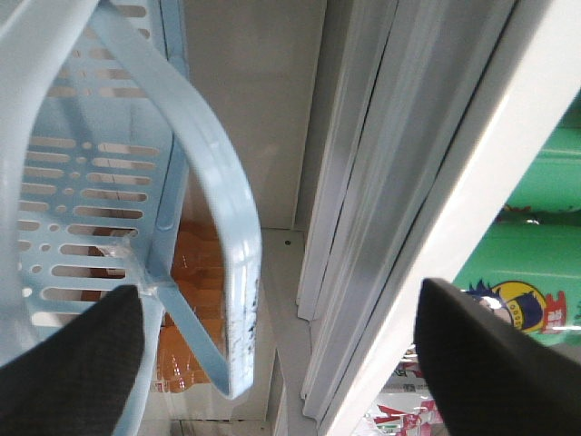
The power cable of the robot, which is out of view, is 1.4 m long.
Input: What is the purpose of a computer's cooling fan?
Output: It moves air across the components to carry heat away and prevent overheating.
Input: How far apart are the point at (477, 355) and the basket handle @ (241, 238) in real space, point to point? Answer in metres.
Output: About 0.063 meters
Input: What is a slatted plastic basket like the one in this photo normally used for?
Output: Holding or carrying items
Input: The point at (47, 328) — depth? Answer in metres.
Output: About 0.259 meters
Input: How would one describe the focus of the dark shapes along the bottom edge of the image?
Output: Blurred and out of focus
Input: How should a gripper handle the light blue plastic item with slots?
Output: Grip it firmly but gently by a solid part, so that the thin plastic does not bend or crack.
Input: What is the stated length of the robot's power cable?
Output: 1.4 m
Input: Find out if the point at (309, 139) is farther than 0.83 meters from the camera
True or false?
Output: False
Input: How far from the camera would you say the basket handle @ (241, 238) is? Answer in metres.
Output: About 0.124 meters
